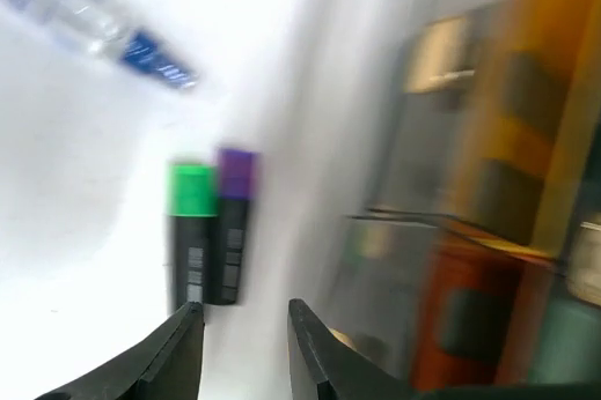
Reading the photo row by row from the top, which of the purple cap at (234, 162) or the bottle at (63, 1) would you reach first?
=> the bottle
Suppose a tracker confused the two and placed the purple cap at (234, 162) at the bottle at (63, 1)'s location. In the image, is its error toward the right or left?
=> left
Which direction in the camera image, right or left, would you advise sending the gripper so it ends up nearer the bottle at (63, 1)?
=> left
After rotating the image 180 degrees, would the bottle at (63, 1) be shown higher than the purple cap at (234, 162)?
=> no
